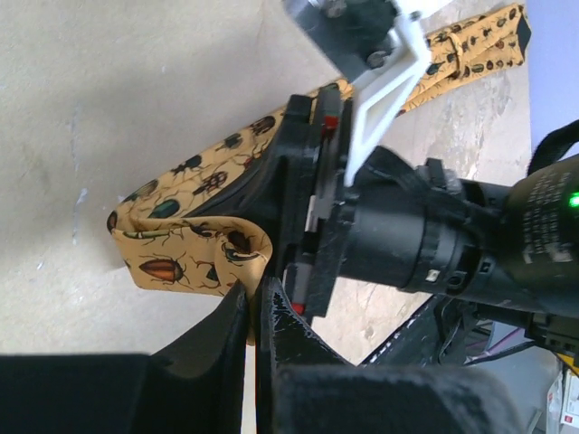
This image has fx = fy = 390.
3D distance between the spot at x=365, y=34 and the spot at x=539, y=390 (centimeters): 88
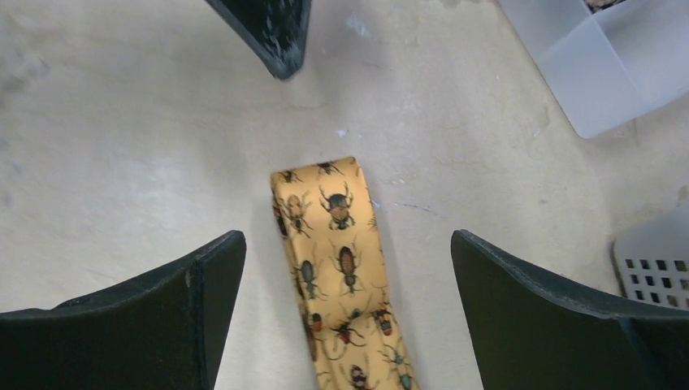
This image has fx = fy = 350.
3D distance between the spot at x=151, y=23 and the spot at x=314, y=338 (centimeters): 24
